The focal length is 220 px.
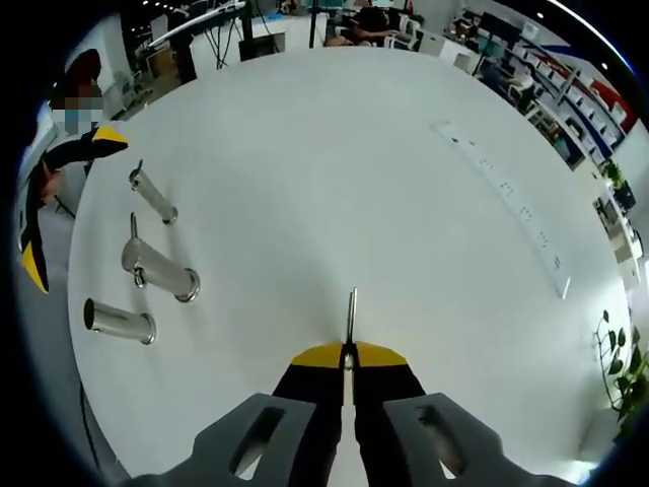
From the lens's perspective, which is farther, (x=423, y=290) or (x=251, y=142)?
(x=251, y=142)

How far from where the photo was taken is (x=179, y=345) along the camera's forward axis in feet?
0.372

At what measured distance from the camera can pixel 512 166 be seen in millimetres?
242

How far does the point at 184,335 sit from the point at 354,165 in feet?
0.670

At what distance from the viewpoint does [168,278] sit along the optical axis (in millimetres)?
100

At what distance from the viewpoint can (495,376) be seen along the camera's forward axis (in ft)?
0.394

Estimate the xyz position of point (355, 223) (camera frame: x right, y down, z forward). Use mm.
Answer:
(14, -19, 166)

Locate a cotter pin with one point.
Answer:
[352,316]

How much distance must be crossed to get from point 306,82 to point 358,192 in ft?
0.814

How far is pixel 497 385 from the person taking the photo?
0.117m

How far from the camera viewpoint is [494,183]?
0.213m

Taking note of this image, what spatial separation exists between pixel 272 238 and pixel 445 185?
0.575 feet

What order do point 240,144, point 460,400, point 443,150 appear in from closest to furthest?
point 460,400
point 240,144
point 443,150

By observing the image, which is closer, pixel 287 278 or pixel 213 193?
pixel 287 278

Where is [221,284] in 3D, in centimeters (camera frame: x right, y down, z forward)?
(-8.4, 2.7, 13.7)

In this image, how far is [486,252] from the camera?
6.62 inches

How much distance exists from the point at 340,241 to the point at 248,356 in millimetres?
104

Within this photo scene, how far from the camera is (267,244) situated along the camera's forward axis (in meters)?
0.153
